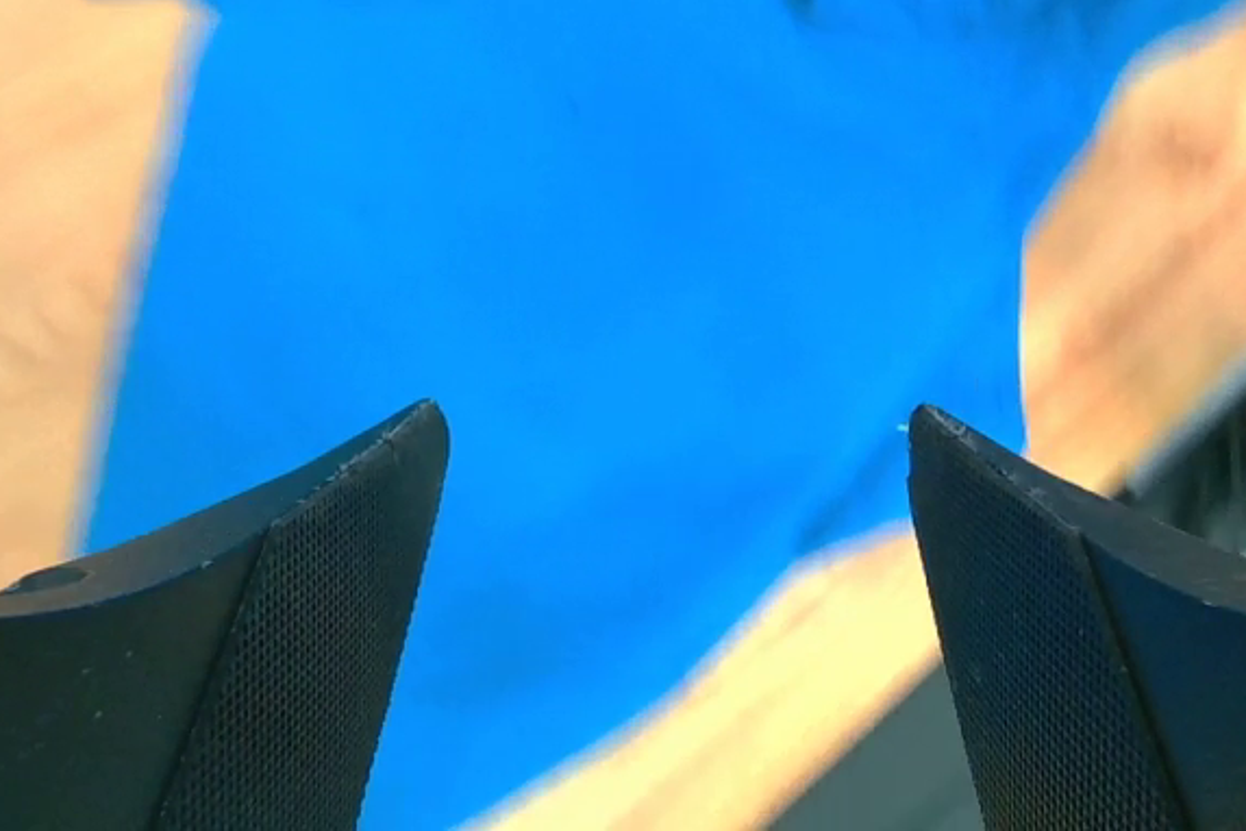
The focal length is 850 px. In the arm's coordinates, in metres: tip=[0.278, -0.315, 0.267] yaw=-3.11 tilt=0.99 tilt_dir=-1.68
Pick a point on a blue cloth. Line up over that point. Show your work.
Blue cloth: pixel (633, 125)
Spot straight below the gripper: (564, 421)
Gap right in the image ≈ 0.030 m
Gap up in the image ≈ 0.142 m
Image right, in the arm's axes = (cos(yaw), sin(yaw)) = (cos(-3.11), sin(-3.11)) = (-1.000, -0.032)
Image up, in the arm's axes = (-sin(yaw), cos(yaw)) = (0.032, -1.000)
Move = gap right × image right + gap up × image up = 0.030 × (-1.000, -0.032) + 0.142 × (0.032, -1.000) = (-0.025, -0.143) m
Target = tip + move = (0.278, -0.315) + (-0.025, -0.143) = (0.253, -0.458) m
Length of the move = √((-0.025)² + (-0.143)²) = 0.145 m
Already lined up (within 0.02 m)? 0.145 ≥ 0.02, so no
